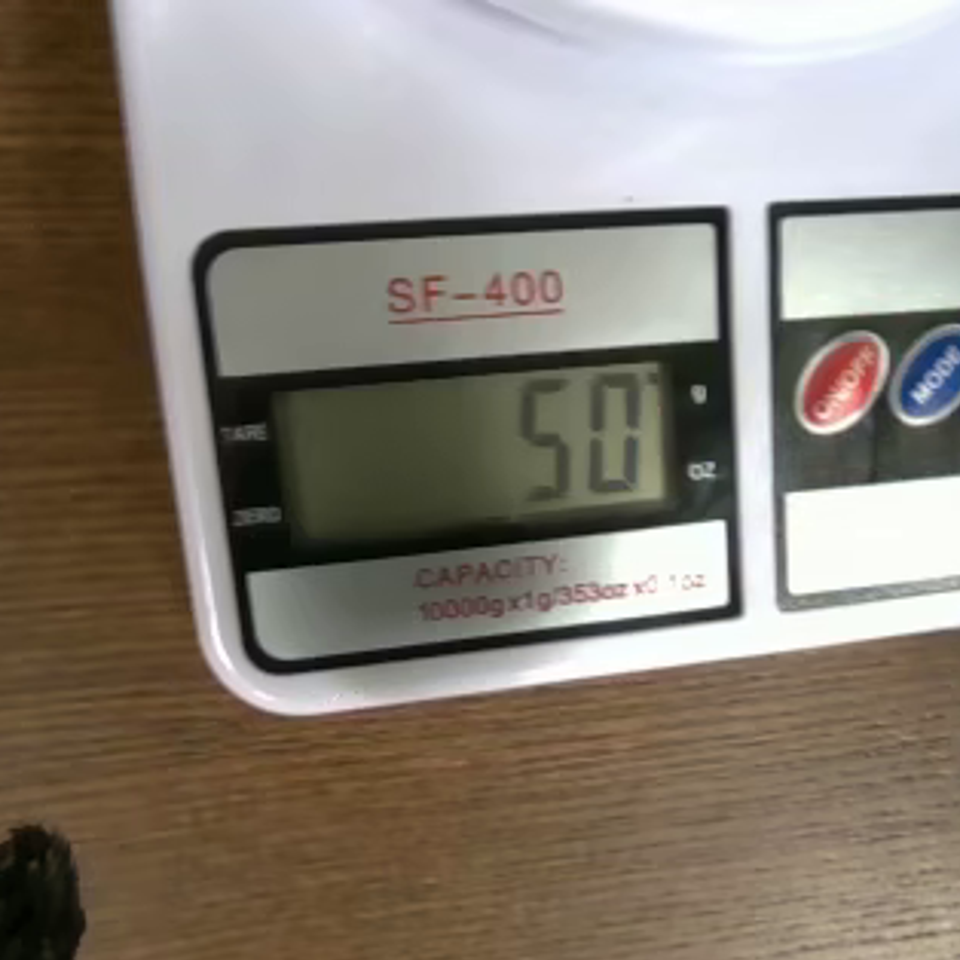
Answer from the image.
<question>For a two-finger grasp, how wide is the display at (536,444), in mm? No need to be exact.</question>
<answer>Just about 20 mm.</answer>
